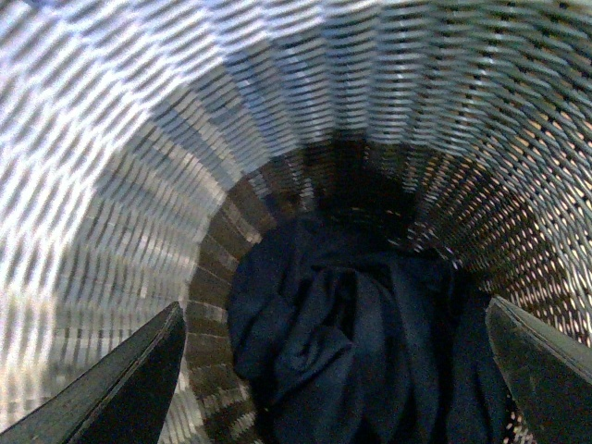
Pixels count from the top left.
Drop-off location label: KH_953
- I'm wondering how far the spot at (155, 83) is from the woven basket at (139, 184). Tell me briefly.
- Best guess: 2.8 inches.
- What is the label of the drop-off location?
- The drop-off location label is KH_953.
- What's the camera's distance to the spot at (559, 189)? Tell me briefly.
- Around 11.8 inches.
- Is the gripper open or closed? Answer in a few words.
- It is open.
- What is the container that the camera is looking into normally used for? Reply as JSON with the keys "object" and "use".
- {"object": "woven basket", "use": "holding or storing things such as laundry"}
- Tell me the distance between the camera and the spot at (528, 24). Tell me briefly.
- Depth: 9.0 inches.
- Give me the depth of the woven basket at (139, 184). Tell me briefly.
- Approximately 10.6 inches.
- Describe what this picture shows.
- A close view down into a pale woven basket with a crumpled dark cloth at the bottom and two gripper fingers at the lower edges.
